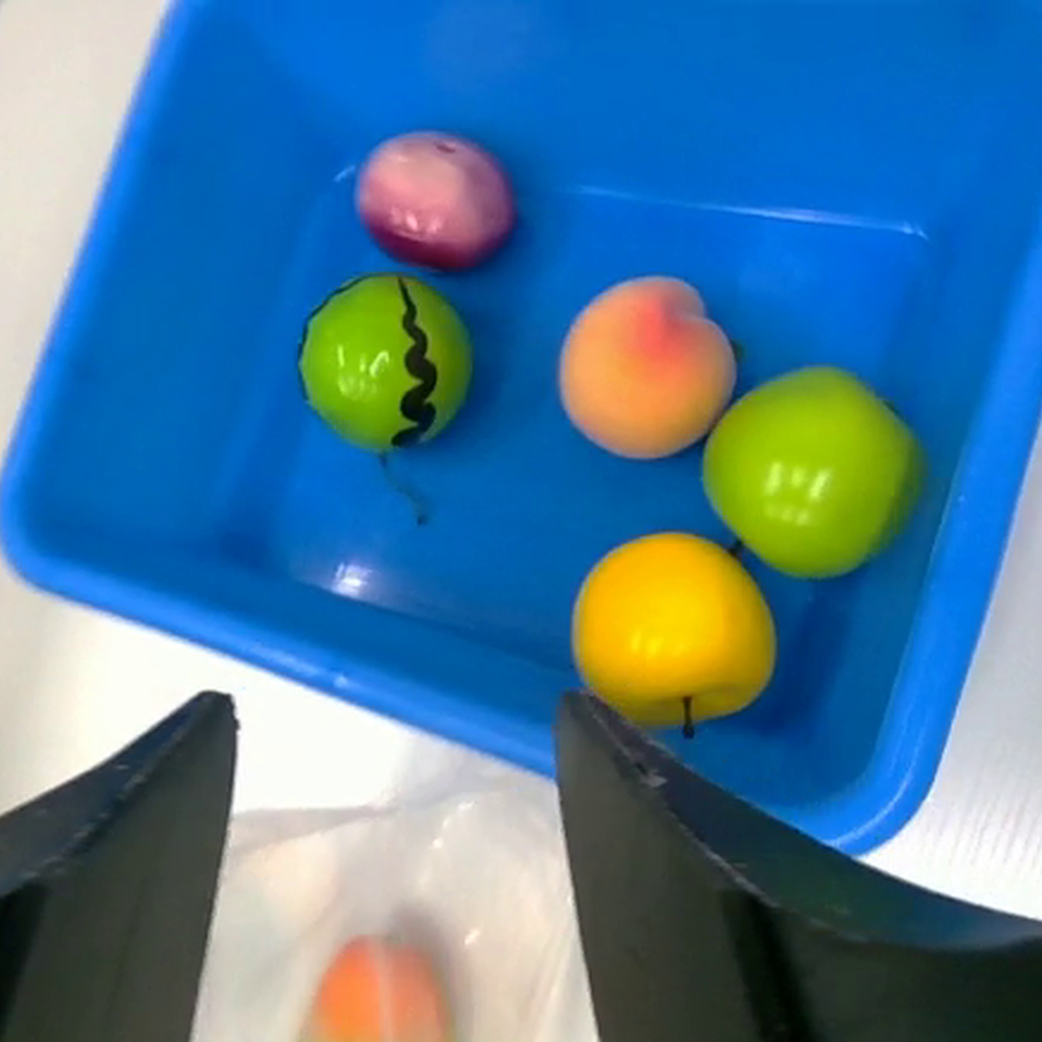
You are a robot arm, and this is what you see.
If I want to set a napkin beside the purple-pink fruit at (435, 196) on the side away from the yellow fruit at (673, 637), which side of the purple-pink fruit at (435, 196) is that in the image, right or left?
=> Left
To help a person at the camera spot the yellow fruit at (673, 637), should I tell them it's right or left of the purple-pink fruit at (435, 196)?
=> Right
